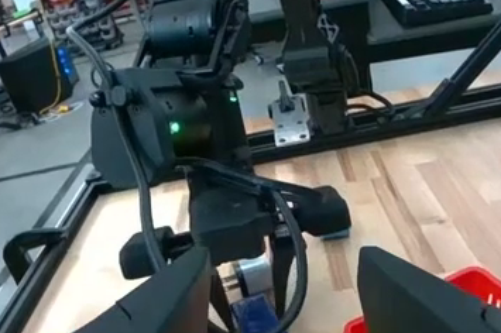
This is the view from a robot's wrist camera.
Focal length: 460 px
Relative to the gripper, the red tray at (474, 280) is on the right.
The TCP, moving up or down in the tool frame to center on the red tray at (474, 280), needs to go 4.6 inches down.
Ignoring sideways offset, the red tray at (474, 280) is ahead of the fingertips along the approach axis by 7.1 inches.
